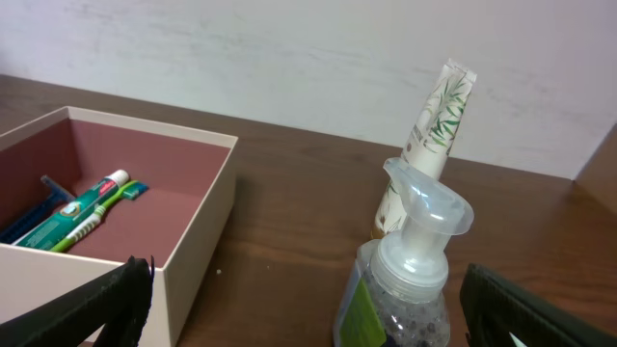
Is the pump bottle @ (x=413, y=275) right of the gripper or left of it?
Right
Along the gripper's forward direction, how far do the fingertips have left to the pump bottle @ (x=413, y=275)?
5.1 cm
Checking alignment with the container @ (x=198, y=245): does the arm go left or right?
Left
